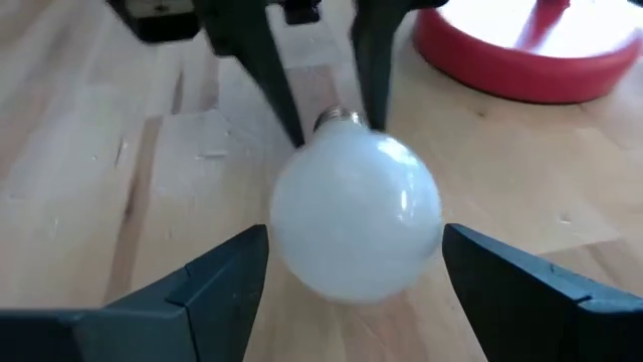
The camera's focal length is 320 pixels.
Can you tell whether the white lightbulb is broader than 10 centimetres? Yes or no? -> no
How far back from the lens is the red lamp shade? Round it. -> around 19 centimetres
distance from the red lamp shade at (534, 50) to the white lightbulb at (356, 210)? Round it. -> around 18 centimetres
